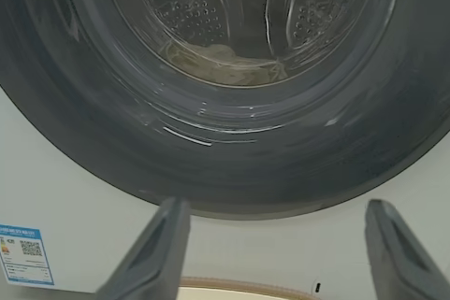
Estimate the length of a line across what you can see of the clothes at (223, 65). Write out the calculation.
Actual size ≈ 13.5 cm
Opposite edges: (160, 51), (283, 78)
Size in pixels = √((283 − 160)² + (78 − 51)²) = 126 px
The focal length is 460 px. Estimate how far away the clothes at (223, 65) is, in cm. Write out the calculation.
Depth = focal length × actual size ÷ size in pixels = 460 × 13.5 ÷ 126 = 49.3 cm
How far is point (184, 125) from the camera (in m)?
0.483
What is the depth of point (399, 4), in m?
0.409
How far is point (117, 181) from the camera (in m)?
0.485
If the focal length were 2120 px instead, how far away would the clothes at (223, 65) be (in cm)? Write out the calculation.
Depth = focal length × actual size ÷ size in pixels = 2120 × 13.5 ÷ 126 = 227.1 cm
